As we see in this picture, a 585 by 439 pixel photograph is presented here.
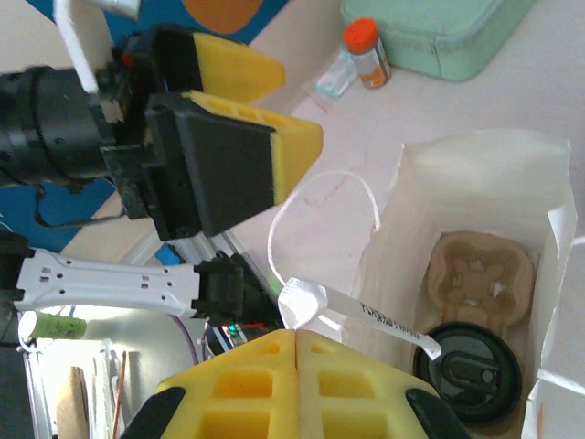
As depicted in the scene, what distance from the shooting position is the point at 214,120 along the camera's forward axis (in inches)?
5.16

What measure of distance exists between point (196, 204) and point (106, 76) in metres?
0.07

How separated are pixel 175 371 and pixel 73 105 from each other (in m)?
0.56

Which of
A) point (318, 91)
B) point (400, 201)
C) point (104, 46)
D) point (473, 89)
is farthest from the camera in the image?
point (318, 91)

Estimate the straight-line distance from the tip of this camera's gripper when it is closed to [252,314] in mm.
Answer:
470

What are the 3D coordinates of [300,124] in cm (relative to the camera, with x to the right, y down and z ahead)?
(0.4, -4.2, 15.9)

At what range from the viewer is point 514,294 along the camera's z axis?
1.303ft

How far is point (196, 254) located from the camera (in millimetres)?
695

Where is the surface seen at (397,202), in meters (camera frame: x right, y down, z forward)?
(0.088, -0.014, 0.296)

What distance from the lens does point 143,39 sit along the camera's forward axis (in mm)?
201

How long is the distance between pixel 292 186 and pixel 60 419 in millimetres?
761

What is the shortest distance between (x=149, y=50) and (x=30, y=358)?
0.92 m

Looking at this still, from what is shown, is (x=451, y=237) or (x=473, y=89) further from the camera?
(x=473, y=89)

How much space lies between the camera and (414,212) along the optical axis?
0.34 metres

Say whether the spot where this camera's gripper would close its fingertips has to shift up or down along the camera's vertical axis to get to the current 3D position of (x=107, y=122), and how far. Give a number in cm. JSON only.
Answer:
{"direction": "up", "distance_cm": 7.4}

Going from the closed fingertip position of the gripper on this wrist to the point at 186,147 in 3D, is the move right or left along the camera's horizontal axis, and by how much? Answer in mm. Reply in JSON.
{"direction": "left", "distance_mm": 41}

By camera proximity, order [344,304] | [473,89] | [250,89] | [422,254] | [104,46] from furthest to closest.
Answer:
[473,89] > [422,254] > [250,89] > [104,46] > [344,304]

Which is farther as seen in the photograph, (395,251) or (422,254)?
(422,254)

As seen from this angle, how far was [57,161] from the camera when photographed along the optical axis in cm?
17.6

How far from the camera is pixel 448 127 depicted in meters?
0.55

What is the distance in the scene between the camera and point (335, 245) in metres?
0.57

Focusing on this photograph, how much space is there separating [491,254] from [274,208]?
354 millimetres

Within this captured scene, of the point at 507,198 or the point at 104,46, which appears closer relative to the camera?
the point at 104,46

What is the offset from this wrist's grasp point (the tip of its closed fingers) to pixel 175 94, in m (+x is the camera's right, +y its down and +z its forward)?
(-0.047, -0.084, 0.049)

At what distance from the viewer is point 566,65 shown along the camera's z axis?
0.50 metres

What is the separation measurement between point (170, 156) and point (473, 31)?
20.19 inches

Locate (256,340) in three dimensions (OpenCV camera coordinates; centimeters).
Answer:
(-0.8, 2.8, 8.3)
